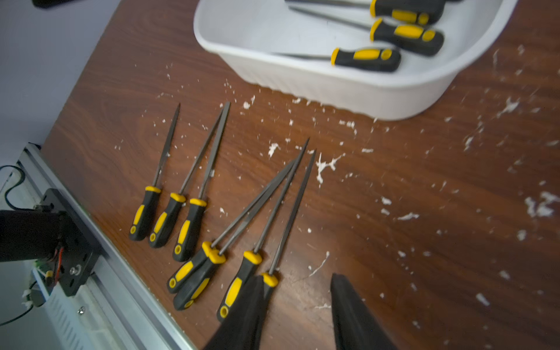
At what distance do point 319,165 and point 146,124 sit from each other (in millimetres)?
295

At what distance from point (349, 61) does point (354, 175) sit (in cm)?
10.3

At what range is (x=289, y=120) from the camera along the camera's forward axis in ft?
0.70

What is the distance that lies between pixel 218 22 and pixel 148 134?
0.19 metres

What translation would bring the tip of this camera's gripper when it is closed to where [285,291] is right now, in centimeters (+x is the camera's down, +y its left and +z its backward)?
(4.5, 0.3, -7.9)

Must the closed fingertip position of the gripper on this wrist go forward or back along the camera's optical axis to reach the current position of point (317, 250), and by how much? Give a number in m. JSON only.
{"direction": "forward", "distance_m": 0.078}

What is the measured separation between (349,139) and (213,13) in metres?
0.20

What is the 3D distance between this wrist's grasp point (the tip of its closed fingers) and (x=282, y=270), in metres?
0.09

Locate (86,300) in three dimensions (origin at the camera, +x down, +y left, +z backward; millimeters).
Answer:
(160, 276, -268)

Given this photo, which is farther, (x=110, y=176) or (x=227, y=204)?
(x=110, y=176)

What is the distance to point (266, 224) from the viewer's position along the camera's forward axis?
0.19 meters

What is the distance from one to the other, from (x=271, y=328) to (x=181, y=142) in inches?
9.33

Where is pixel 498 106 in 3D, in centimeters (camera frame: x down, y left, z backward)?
(-4.9, -15.9, -14.8)

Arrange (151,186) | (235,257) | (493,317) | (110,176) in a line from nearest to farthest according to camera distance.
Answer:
1. (493,317)
2. (235,257)
3. (151,186)
4. (110,176)

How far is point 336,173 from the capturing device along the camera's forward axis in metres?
0.18

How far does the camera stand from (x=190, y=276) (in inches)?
7.88

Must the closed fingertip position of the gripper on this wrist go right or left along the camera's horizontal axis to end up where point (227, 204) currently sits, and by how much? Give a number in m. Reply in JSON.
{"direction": "left", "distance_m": 0.068}

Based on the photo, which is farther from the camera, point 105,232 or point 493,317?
point 105,232

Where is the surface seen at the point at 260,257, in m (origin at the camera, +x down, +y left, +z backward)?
(0.073, 0.026, -0.188)

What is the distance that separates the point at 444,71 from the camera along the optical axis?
0.10 meters

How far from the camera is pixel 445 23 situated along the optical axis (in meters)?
0.17

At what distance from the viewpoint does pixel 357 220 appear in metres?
0.17

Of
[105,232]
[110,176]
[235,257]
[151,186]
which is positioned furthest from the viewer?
[110,176]

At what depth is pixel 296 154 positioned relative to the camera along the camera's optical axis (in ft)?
0.66

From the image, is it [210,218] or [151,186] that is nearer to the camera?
[210,218]

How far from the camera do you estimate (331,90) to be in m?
0.16

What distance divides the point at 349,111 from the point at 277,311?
18.4cm
